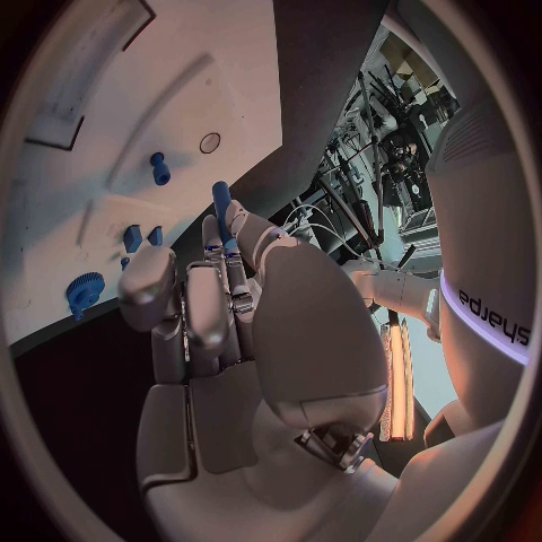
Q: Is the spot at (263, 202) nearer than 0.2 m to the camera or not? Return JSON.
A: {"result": false}
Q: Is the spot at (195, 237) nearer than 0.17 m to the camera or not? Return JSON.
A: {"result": false}
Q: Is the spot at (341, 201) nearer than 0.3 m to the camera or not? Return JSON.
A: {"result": false}
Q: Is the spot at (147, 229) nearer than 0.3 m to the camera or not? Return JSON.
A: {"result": true}
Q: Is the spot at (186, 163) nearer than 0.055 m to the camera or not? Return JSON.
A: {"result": false}
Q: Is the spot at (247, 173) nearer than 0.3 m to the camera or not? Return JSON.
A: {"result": true}
